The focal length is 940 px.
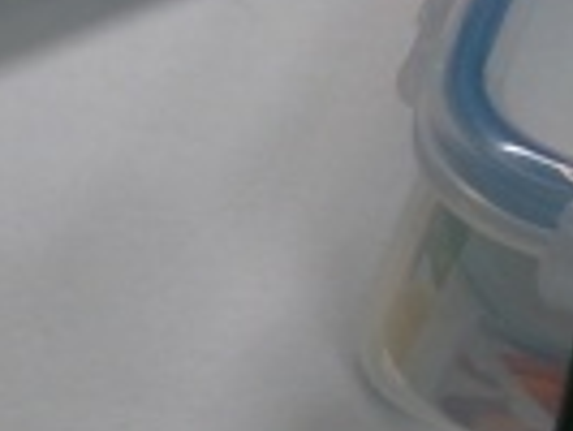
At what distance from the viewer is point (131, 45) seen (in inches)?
8.85

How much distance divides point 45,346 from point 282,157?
7.0cm

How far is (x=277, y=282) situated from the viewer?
0.186m

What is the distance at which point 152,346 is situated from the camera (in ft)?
0.561

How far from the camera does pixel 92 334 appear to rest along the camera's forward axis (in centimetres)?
17.0

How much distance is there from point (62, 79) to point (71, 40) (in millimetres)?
14

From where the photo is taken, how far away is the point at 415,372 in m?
0.172

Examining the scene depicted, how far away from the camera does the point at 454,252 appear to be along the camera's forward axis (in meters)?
0.150

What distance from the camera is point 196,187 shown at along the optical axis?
199 mm

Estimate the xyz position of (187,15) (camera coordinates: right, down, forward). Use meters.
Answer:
(-0.025, -0.049, 0.235)

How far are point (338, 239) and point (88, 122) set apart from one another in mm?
60

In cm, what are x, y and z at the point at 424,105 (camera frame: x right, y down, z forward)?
(1.7, -1.4, 13.2)

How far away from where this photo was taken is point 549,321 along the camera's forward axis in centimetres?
14.4

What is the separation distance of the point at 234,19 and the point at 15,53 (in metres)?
0.054

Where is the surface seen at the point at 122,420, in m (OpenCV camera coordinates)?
(-0.029, 0.036, 0.160)

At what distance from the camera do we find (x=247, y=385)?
0.169 m

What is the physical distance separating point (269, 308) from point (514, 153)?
6.9cm
